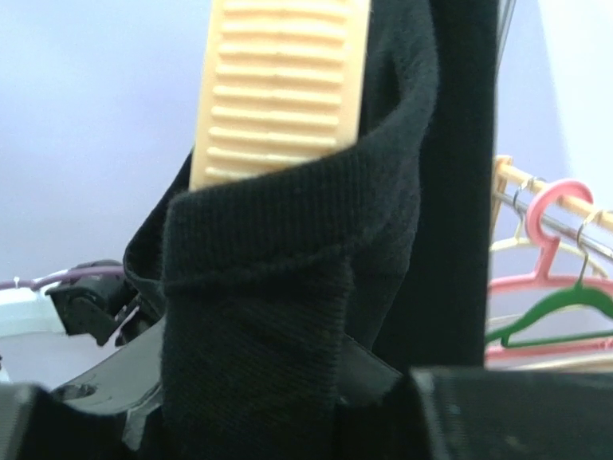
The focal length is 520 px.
Comparing the point at (x=548, y=3) with the point at (x=271, y=171), the nearer to the camera is the point at (x=271, y=171).
The 3D distance between the point at (x=271, y=171) and the point at (x=535, y=6) comes to 100 centimeters.
By my estimate, the point at (x=535, y=6) is 91 centimeters from the camera.
The scene depth at the point at (x=319, y=330) is 6 centimeters.
Going straight from the point at (x=225, y=432) to the point at (x=548, y=3) covers 100 centimeters.
